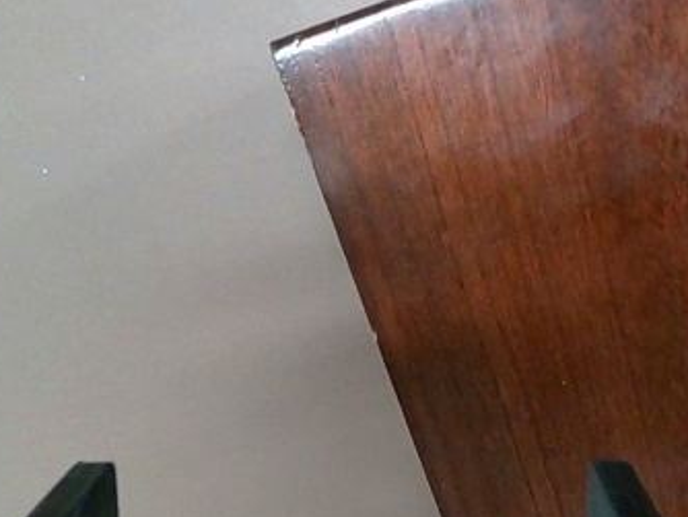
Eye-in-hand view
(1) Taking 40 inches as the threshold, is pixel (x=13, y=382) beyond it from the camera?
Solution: No.
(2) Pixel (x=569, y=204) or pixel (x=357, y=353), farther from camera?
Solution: Pixel (x=357, y=353).
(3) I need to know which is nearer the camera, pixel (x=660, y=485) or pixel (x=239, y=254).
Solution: Pixel (x=660, y=485).
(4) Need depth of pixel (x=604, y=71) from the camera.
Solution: 10.5 inches.
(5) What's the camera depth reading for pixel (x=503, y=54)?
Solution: 10.5 inches.
